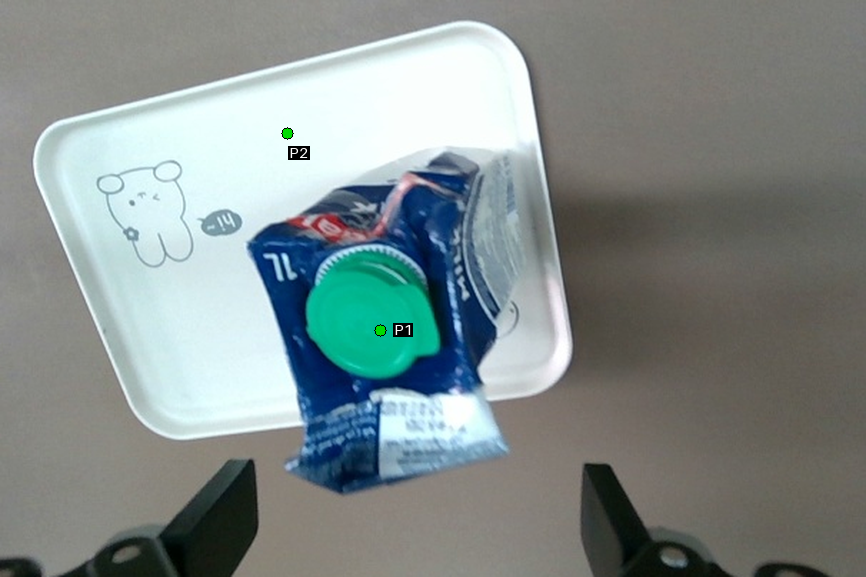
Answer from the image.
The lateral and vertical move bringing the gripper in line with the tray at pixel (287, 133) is 0.09 m to the left and 0.12 m up.
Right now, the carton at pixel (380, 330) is 0.05 m from the gripper tips.
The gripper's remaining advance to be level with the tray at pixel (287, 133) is 0.17 m.
